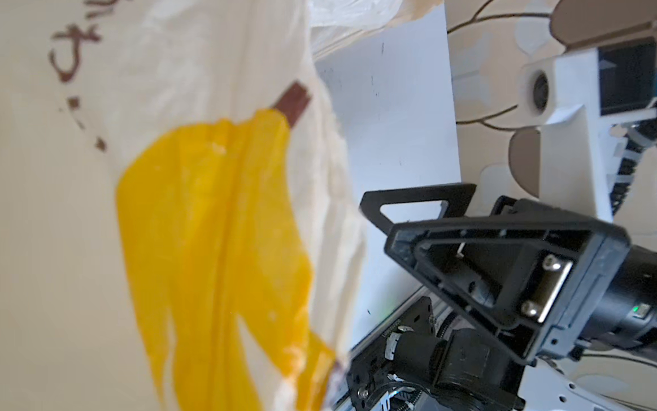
At what distance from the camera does point column 431, row 383 appear? In cm, please. Round it. -> 47
farther from camera: point column 643, row 89 or point column 392, row 81? -> point column 392, row 81
Let me know the depth of point column 575, row 244. In cm, please. Round it. -> 19
Need the camera-distance difference: point column 402, row 314 minus point column 557, row 233. In cm, please. Round it. -> 37
